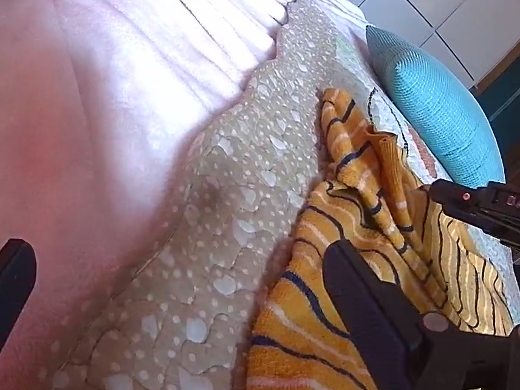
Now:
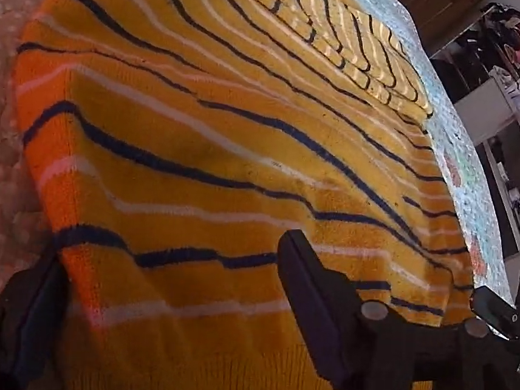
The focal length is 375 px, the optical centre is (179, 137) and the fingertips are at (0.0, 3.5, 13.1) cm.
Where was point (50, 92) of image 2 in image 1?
out of view
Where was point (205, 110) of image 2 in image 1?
out of view
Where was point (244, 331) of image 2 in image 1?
out of view
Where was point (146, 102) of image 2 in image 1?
out of view
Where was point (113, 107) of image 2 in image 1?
out of view
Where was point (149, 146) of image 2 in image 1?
out of view
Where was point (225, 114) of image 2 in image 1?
out of view
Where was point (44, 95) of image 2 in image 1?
out of view
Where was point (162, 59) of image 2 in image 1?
[348, 348]
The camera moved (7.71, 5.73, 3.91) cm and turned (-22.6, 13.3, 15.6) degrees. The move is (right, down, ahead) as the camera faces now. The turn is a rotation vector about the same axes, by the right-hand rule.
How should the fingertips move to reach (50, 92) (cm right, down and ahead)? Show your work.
In image 1: out of view, so can't triangulate
Depth by eye ≈ 12.4 cm
Right of the camera ≈ -4.5 cm
Down from the camera ≈ -1.6 cm
Offset = (right, down, depth) - fingertips = (-4.5, -1.6, 12.4) - (0.0, 3.5, 13.1) = (-4.5, -5.1, -0.7) cm
If I closed now, would that point be between the fingertips? no
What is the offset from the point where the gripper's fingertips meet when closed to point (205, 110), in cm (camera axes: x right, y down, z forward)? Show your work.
In image 1: out of view, so can't triangulate
Depth by eye ≈ 16.3 cm
Right of the camera = (x - centre x) × depth / focal length = (205 - 179) × 16.3 / 375 = 1.1 cm
Down from the camera = (y - centre y) × depth / focal length = (110 - 137) × 16.3 / 375 = -1.2 cm
Offset = (right, down, depth) - fingertips = (1.1, -1.2, 16.3) - (0.0, 3.5, 13.1) = (1.1, -4.7, 3.2) cm
If I closed now, would that point be between the fingertips? no
